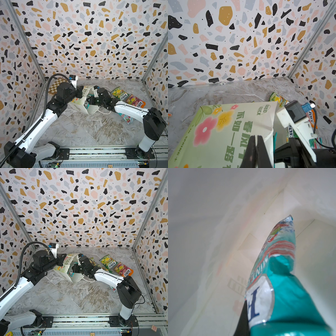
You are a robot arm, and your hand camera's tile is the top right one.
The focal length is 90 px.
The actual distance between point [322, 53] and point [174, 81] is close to 92.4 cm.
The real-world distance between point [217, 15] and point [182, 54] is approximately 21.2 cm.
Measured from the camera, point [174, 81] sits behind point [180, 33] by 11.0 cm.
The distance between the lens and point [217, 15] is 39.1 cm.
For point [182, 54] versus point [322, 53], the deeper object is point [322, 53].
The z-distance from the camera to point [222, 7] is 38.1 cm.
